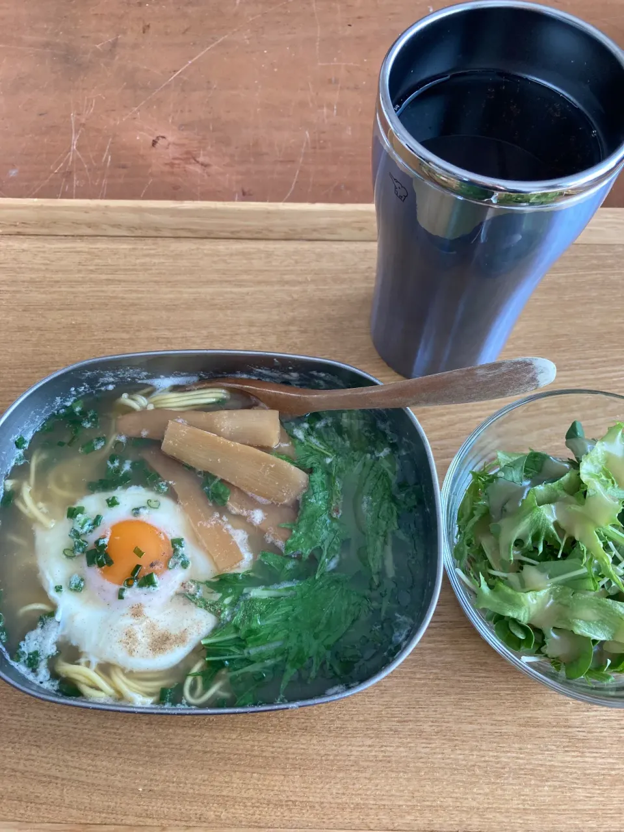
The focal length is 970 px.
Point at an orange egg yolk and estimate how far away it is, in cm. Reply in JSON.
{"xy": [132, 549], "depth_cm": 42.1}
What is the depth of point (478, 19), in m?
0.37
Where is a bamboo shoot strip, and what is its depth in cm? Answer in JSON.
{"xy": [210, 422], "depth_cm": 42.9}
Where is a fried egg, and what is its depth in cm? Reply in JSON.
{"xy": [99, 588], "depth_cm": 42.0}
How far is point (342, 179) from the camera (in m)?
0.53
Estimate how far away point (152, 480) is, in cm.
43.7
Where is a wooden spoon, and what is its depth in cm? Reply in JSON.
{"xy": [403, 391], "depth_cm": 39.6}
